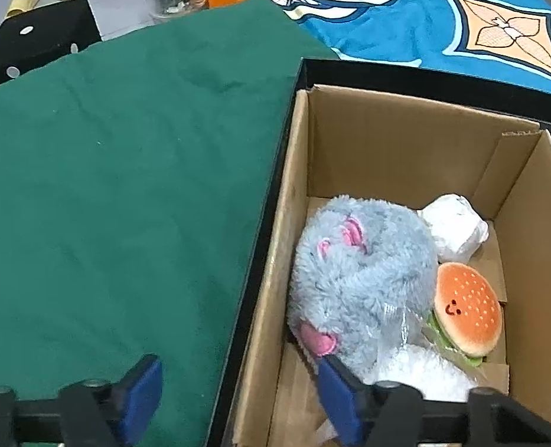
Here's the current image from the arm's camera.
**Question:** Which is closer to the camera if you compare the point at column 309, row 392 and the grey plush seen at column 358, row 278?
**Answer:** grey plush seen at column 358, row 278

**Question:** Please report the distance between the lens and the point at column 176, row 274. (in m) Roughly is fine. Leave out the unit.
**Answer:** 0.29

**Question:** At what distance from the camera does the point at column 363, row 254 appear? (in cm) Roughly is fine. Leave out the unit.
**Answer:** 21

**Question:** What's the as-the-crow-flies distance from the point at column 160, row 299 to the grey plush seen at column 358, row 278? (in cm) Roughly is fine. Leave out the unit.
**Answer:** 14

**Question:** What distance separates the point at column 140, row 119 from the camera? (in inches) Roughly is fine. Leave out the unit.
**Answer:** 15

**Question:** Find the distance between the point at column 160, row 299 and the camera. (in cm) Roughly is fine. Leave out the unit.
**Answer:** 28

